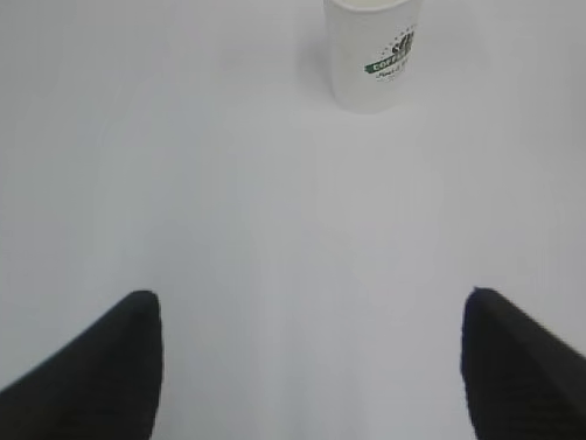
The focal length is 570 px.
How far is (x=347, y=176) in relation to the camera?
1.456 feet

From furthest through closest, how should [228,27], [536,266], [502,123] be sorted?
[228,27] > [502,123] > [536,266]

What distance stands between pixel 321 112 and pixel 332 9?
104 mm

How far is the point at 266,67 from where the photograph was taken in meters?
0.519

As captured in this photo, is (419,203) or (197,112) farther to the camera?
(197,112)

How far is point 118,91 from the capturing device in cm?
50.8

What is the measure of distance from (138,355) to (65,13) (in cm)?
56.0

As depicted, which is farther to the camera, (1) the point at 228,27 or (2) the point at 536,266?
(1) the point at 228,27

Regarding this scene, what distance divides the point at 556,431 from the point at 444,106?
0.428m

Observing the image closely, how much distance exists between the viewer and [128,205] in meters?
0.436

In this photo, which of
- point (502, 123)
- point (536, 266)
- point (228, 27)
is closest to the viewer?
point (536, 266)

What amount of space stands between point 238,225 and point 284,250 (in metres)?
0.040

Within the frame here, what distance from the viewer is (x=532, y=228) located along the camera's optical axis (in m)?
0.409

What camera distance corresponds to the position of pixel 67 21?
568 millimetres

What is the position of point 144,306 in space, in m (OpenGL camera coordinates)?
(-0.028, -0.016, -0.111)

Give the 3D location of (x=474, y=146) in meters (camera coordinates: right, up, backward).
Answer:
(0.145, 0.059, -0.454)

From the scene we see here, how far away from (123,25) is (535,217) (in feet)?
1.375

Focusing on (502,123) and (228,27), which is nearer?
(502,123)

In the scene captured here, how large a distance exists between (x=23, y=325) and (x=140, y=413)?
0.314 metres

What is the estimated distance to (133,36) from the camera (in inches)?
21.68

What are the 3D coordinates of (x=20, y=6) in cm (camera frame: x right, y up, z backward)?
(-27.9, 21.9, -58.5)

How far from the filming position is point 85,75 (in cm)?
52.2

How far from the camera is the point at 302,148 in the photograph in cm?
46.2
